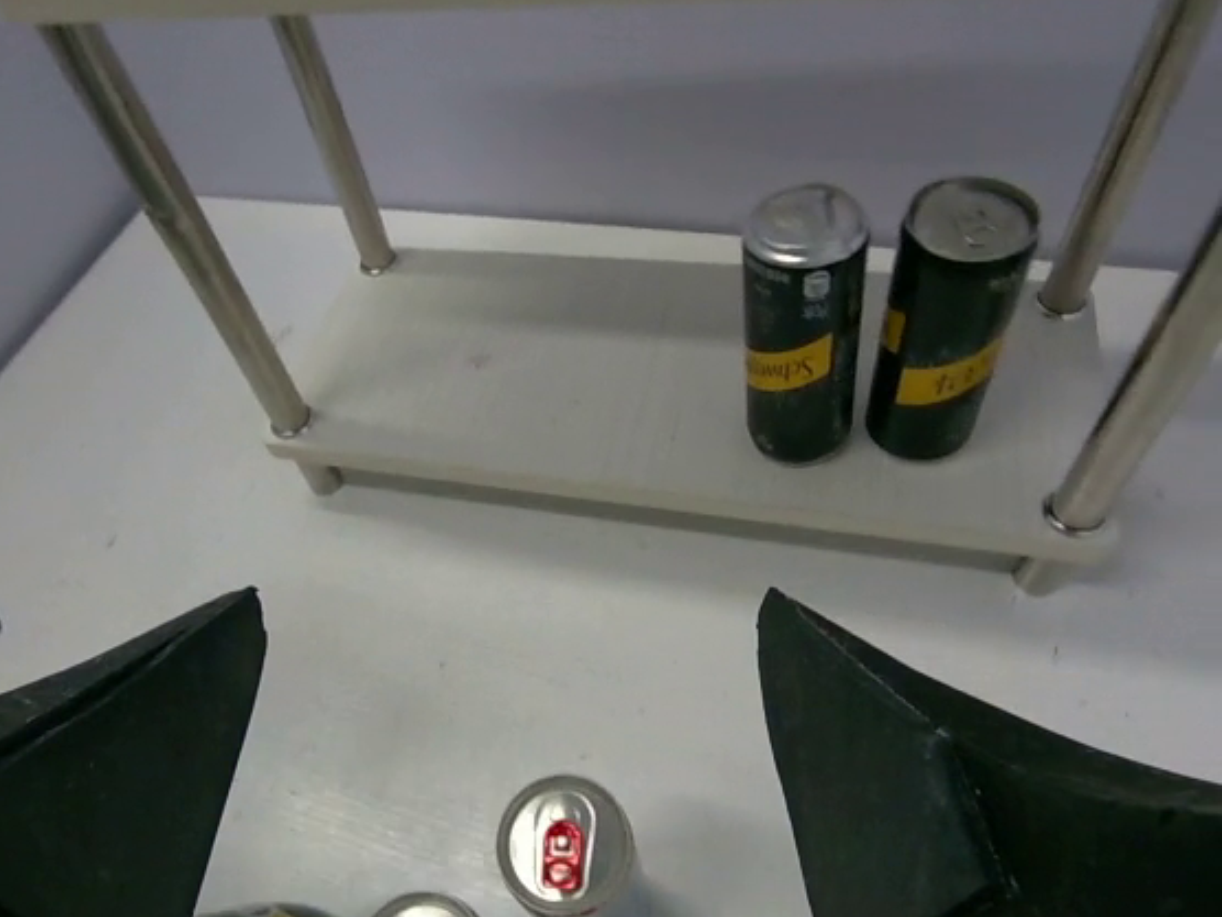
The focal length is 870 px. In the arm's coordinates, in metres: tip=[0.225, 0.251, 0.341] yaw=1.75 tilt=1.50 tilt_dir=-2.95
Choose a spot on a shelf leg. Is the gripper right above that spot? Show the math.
Shelf leg: at (91, 64)
Where the gripper would land: (629, 890)
Offset right in the picture ≈ -0.197 m
Offset up in the picture ≈ 0.297 m
Picture right, in the arm's axes = (cos(yaw), sin(yaw)) = (cos(1.75), sin(1.75)) = (-0.178, 0.984)
Picture up, in the arm's axes = (-sin(yaw), cos(yaw)) = (-0.984, -0.178)
Move = offset right * picture right + offset up * picture up = -0.197 * (-0.178, 0.984) + 0.297 * (-0.984, -0.178) = (-0.257, -0.247) m
Target = tip + move = (0.225, 0.251) + (-0.257, -0.247) = (-0.032, 0.004) m
Length of the move = sqrt((-0.257)^2 + (-0.247)^2) = 0.356 m
Lined up (within 0.02 m)? 0.356 >= 0.02, so no
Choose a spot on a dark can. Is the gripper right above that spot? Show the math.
Dark can: at (970, 229)
Where the gripper would land: (629, 890)
Offset right in the picture ≈ 0.166 m
Offset up in the picture ≈ 0.240 m
Picture right, in the arm's axes = (cos(yaw), sin(yaw)) = (cos(1.75), sin(1.75)) = (-0.178, 0.984)
Picture up, in the arm's axes = (-sin(yaw), cos(yaw)) = (-0.984, -0.178)
Move = offset right * picture right + offset up * picture up = 0.166 * (-0.178, 0.984) + 0.240 * (-0.984, -0.178) = (-0.266, 0.121) m
Target = tip + move = (0.225, 0.251) + (-0.266, 0.121) = (-0.041, 0.372) m
Length of the move = sqrt((-0.266)^2 + 0.121^2) = 0.292 m
Lined up (within 0.02 m)? 0.292 >= 0.02, so no
